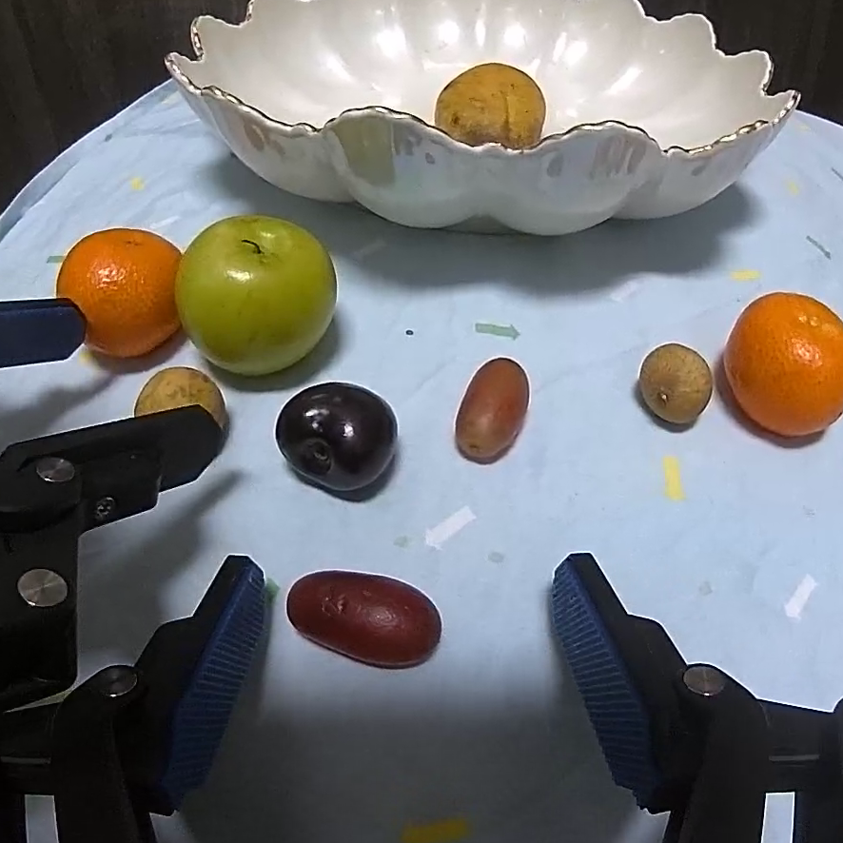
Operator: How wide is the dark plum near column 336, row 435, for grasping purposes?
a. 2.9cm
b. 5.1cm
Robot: a
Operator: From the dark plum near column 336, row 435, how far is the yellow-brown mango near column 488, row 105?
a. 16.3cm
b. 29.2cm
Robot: a
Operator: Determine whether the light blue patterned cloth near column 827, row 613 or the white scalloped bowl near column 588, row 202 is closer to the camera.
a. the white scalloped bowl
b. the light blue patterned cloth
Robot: b
